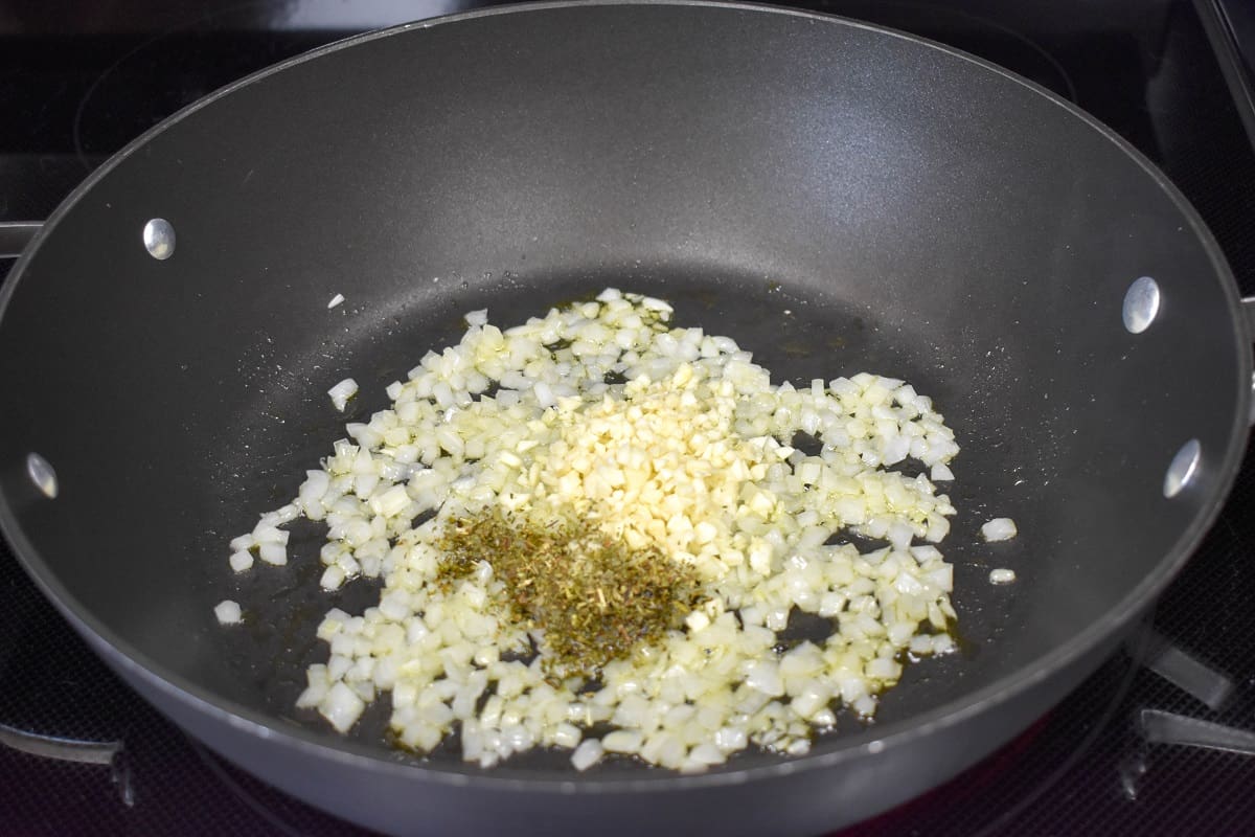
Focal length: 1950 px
physical length of the diced onion at 642,490: 0.203 m
